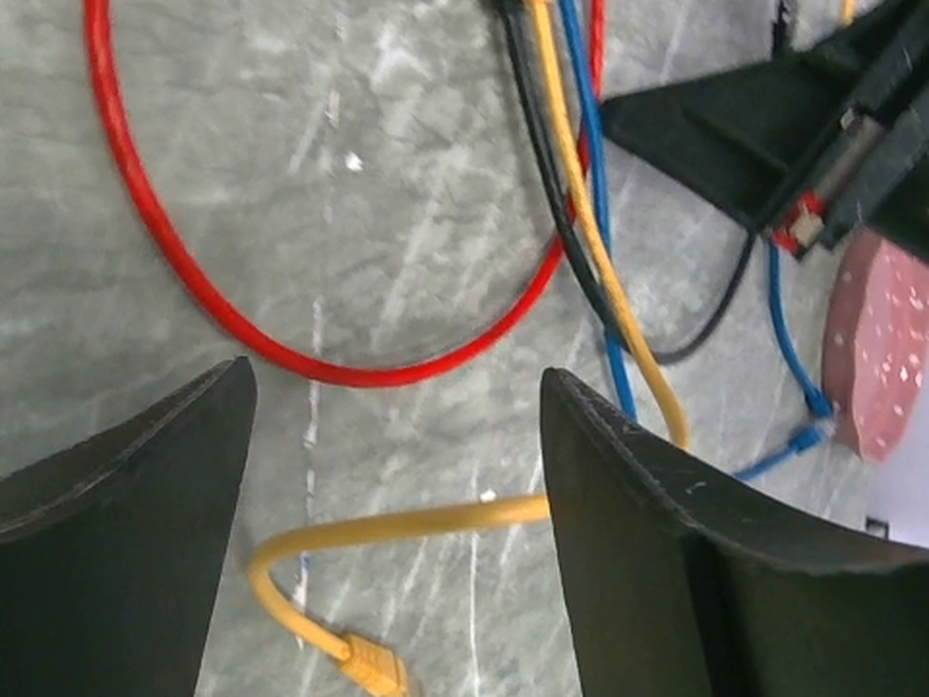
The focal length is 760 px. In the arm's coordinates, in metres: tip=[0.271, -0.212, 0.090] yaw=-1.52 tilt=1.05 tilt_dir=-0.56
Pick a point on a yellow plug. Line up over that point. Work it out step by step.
Yellow plug: at (372, 665)
Going straight down, the gripper lands at: (200, 337)
Error right in the picture ≈ 0.060 m
Error up in the picture ≈ -0.117 m
Picture right, in the arm's axes = (cos(yaw), sin(yaw)) = (cos(-1.52), sin(-1.52)) = (0.051, -0.999)
Picture up, in the arm's axes = (-sin(yaw), cos(yaw)) = (0.999, 0.051)
Move = error right × picture right + error up × picture up = 0.060 × (0.051, -0.999) + (-0.117) × (0.999, 0.051) = (-0.114, -0.066) m
Goal = tip + move = (0.271, -0.212) + (-0.114, -0.066) = (0.157, -0.278) m
Length of the move = √((-0.114)² + (-0.066)²) = 0.132 m
Lined up before moving (within 0.02 m)? 0.132 ≥ 0.02, so no
